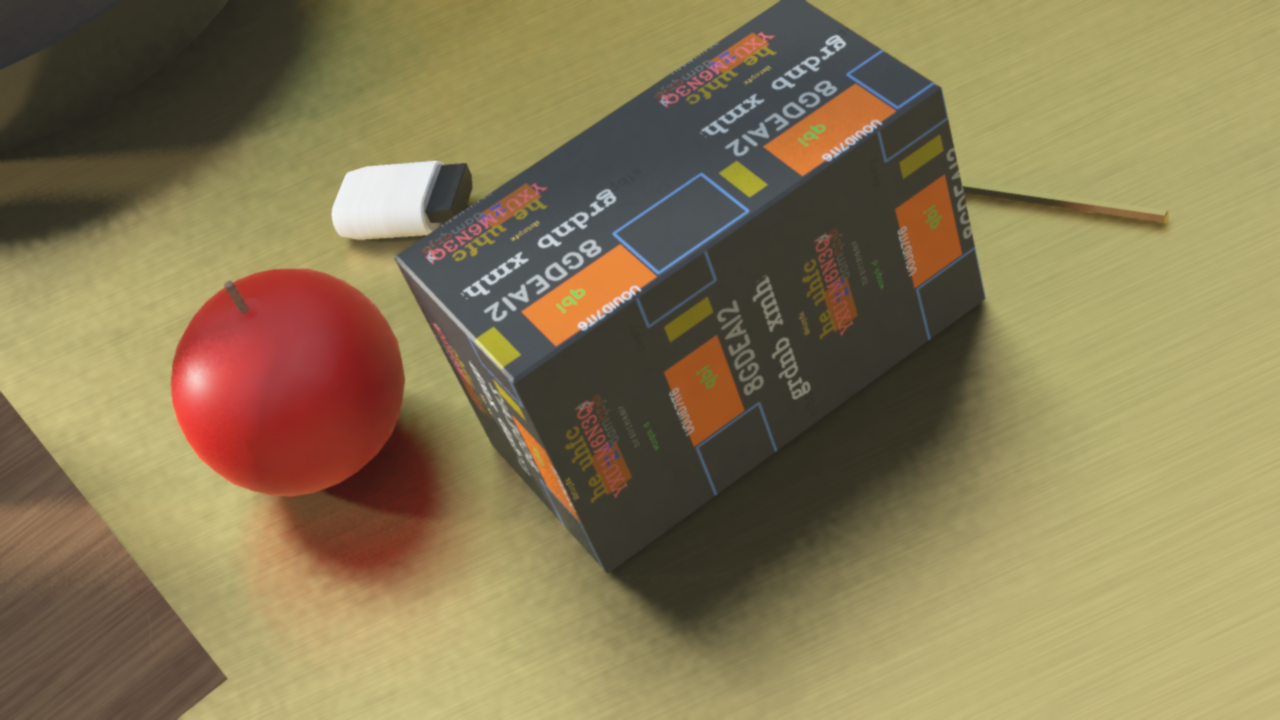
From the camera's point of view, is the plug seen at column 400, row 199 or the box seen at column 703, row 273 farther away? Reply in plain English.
The farther one is the plug.

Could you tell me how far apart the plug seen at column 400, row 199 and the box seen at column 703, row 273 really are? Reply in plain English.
Approximately 0.169 m.

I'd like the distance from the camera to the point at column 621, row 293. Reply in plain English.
The depth is 0.435 m.

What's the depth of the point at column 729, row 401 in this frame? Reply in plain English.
That's 0.471 m.

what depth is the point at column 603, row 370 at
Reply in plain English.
Approximately 0.440 m.

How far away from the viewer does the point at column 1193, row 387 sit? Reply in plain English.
Looks like 0.469 m.

